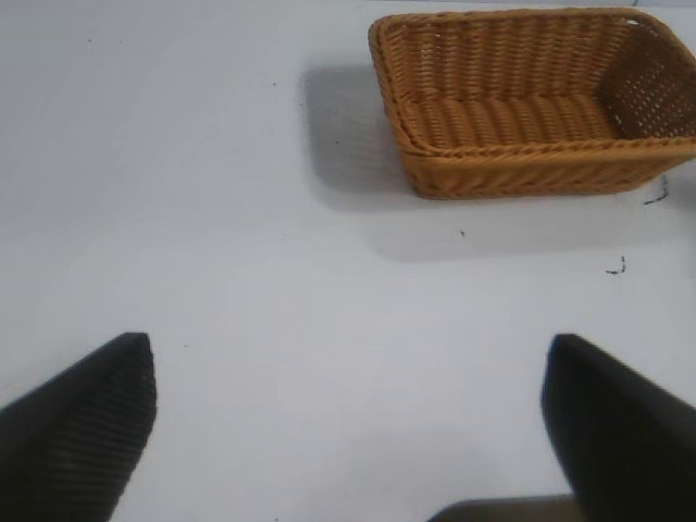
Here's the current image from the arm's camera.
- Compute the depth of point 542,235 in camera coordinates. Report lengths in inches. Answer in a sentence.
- Measured from the camera, point 542,235 is 16.7 inches away.
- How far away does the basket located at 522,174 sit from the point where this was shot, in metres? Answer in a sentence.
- From the lens, the basket located at 522,174 is about 0.400 metres away.
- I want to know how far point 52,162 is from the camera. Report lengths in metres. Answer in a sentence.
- The camera is separated from point 52,162 by 0.431 metres.
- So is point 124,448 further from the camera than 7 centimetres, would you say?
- Yep
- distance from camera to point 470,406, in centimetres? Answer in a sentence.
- From the viewpoint of this photo, point 470,406 is 34.2 centimetres away.
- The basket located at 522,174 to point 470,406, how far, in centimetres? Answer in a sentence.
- The Euclidean distance from the basket located at 522,174 to point 470,406 measures 16.6 centimetres.
